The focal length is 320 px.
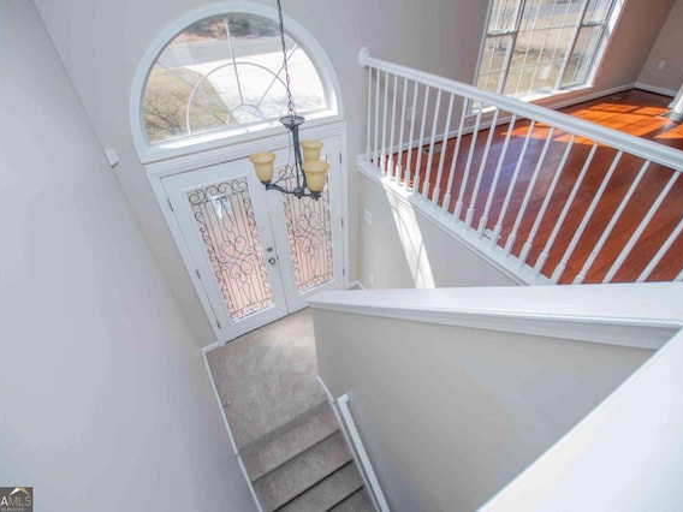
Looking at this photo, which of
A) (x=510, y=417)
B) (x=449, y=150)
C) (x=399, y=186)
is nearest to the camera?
(x=510, y=417)

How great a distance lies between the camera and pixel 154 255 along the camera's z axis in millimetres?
2899

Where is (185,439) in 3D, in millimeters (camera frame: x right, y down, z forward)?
(-700, 824, 1453)

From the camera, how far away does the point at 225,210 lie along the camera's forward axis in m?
3.12

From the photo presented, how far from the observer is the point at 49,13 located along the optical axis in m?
1.90

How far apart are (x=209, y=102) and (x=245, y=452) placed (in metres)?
3.14

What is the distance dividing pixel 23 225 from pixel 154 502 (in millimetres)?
835

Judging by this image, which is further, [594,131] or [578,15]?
[578,15]

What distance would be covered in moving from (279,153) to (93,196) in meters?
1.74

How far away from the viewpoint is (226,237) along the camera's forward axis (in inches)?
128

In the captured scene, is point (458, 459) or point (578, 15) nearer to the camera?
point (458, 459)

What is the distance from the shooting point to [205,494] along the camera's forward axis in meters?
1.40

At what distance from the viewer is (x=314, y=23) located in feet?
8.62

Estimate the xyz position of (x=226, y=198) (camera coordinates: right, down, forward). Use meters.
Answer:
(-1.09, -0.54, 3.06)

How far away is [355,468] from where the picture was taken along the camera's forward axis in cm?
313

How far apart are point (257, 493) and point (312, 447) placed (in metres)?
0.59

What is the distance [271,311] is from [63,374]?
330 centimetres

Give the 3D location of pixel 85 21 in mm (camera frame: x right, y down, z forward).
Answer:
(-1579, -1454, 1997)

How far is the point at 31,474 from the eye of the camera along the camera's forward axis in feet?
1.78

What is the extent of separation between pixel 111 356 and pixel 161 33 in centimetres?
227

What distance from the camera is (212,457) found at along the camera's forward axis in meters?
1.86

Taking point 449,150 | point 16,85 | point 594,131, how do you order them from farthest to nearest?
1. point 449,150
2. point 594,131
3. point 16,85

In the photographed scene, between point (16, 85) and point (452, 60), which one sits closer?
point (16, 85)
